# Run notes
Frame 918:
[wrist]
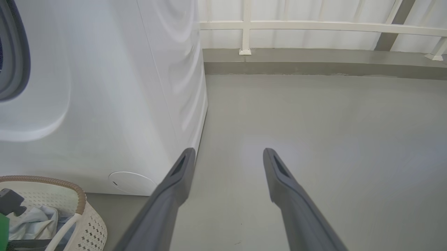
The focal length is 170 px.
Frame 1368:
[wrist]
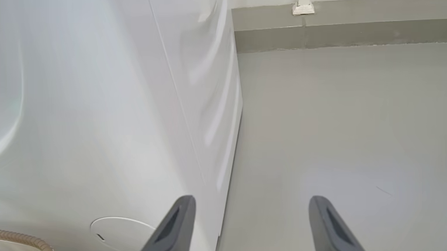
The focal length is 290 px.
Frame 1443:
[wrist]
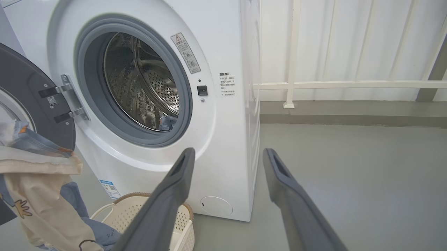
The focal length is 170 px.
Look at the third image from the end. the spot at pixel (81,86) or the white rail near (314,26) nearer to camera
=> The spot at pixel (81,86)
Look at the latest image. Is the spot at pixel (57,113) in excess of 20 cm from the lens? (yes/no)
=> Yes
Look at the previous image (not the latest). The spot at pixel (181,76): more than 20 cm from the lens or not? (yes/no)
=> Yes
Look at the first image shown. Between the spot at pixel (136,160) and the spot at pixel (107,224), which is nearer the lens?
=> The spot at pixel (136,160)
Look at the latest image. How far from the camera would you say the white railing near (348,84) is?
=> 99.4 cm
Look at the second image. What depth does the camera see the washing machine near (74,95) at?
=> 23.1 cm
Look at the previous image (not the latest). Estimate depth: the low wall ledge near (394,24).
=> 86.9 cm
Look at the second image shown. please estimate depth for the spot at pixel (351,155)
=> 54.2 cm
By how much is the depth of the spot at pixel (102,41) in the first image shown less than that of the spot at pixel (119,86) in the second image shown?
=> 4.7 cm
